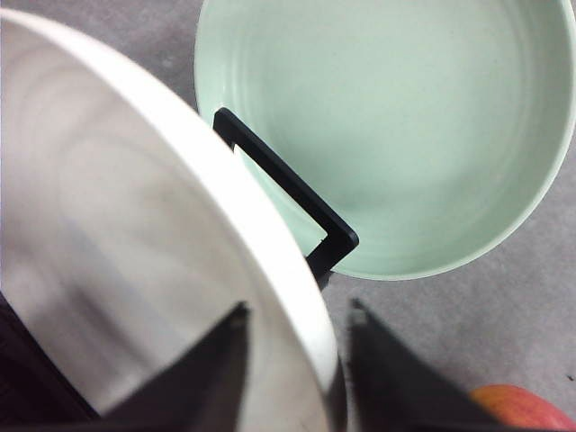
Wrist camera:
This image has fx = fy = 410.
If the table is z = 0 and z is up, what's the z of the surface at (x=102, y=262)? 7 centimeters
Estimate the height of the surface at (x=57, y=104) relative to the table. 14 centimeters
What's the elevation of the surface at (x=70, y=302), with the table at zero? 3 centimeters
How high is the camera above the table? 27 centimeters
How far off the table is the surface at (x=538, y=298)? 0 centimeters
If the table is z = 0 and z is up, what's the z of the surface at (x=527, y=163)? 13 centimeters
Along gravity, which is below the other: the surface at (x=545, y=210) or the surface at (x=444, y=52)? The surface at (x=545, y=210)
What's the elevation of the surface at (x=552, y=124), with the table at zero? 15 centimeters
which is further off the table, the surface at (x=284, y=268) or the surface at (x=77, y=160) The surface at (x=284, y=268)
